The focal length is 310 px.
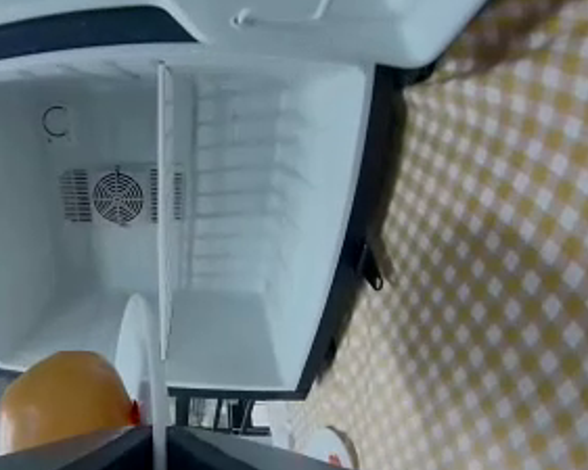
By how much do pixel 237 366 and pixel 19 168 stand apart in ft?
1.379

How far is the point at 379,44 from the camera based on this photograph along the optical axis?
0.567ft

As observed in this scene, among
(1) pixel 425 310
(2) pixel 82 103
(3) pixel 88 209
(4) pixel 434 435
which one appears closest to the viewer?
(4) pixel 434 435

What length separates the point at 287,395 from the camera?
41.3 centimetres

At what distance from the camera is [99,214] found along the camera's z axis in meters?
0.443

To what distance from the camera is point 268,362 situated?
43.3 centimetres

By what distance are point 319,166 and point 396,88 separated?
119mm

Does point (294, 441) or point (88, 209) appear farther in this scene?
point (294, 441)

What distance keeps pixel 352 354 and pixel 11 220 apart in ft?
1.592

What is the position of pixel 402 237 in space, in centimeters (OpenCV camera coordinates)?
(10.6, 0.1, 32.8)

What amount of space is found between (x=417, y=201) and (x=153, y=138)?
349 millimetres

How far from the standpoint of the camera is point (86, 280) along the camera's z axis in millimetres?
477

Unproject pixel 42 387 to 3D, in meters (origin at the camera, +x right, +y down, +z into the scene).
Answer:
(-0.092, 0.060, 0.086)

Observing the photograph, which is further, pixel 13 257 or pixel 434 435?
pixel 13 257

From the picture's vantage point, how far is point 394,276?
0.335 m

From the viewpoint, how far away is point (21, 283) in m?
0.338

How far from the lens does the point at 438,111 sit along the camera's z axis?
0.280 metres

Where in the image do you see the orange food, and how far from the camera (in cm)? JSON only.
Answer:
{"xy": [63, 400], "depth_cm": 8.7}

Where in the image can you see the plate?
[157,379]
